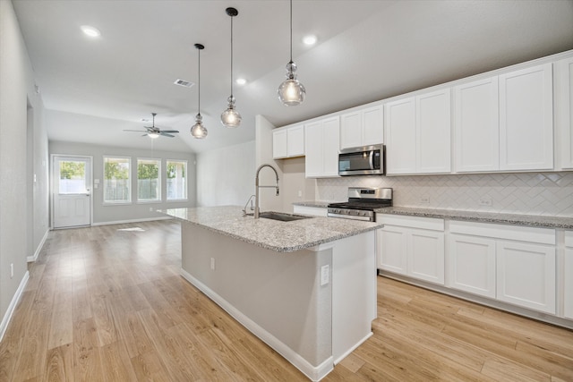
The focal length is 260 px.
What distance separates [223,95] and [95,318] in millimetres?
4055

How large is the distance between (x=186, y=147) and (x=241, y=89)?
17.3ft

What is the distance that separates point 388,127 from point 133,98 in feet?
16.2

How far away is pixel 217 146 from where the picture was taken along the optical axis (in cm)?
826

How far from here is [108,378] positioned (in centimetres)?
166

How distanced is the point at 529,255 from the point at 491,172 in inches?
35.1

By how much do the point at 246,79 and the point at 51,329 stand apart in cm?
394

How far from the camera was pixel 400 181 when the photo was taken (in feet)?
12.4

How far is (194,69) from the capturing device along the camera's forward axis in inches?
154

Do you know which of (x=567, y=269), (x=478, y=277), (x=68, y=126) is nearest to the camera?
(x=567, y=269)

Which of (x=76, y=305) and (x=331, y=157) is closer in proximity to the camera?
(x=76, y=305)

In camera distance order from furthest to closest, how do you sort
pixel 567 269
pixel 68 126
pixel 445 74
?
pixel 68 126, pixel 445 74, pixel 567 269

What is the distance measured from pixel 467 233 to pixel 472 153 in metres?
0.89

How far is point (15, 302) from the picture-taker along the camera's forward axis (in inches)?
104

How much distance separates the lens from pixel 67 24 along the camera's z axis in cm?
283

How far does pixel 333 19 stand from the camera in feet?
8.97

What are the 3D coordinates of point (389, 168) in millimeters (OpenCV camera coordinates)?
(1445, -316, 3598)

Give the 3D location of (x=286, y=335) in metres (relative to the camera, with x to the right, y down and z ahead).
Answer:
(0.00, 1.05, 1.86)

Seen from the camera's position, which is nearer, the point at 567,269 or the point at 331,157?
the point at 567,269

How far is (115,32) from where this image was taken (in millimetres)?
2967

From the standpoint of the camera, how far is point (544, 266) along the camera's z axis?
2256 mm

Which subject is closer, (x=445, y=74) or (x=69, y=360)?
(x=69, y=360)

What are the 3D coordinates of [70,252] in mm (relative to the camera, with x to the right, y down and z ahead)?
(-4044, 1156, 4773)
